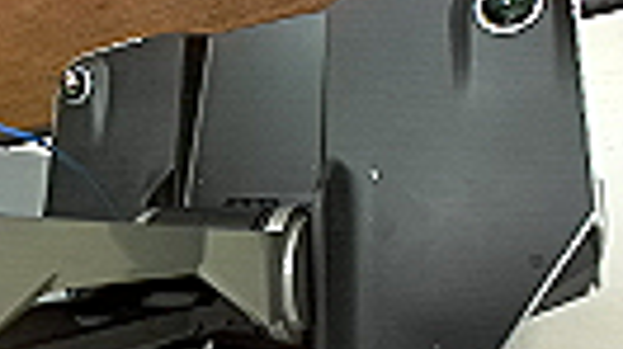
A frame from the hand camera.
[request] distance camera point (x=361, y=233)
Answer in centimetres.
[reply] 41.3
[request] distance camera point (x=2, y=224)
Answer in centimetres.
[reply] 16.3
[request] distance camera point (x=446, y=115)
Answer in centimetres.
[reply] 41.9
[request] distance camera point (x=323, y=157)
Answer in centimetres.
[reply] 44.8
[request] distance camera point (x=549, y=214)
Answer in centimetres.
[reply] 38.0
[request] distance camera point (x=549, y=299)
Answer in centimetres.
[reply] 38.1
